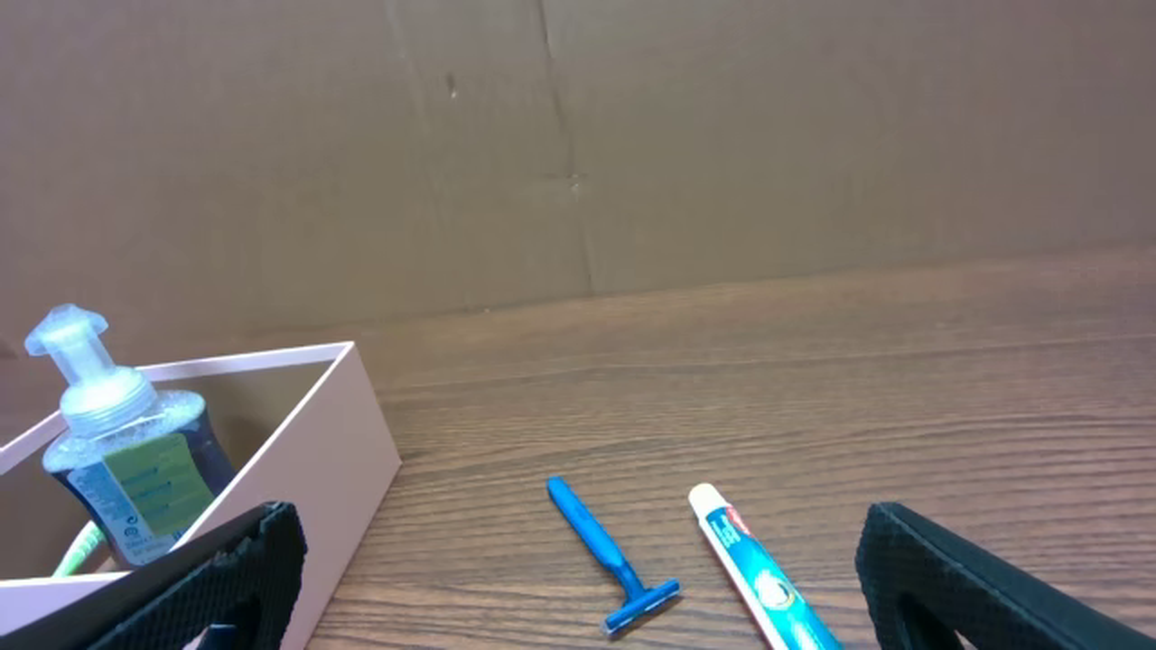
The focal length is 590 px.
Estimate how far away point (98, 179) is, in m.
0.65
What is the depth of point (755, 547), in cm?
28.3
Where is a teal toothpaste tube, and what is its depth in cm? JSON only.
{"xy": [792, 611], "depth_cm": 25.4}
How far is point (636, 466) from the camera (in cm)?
38.6
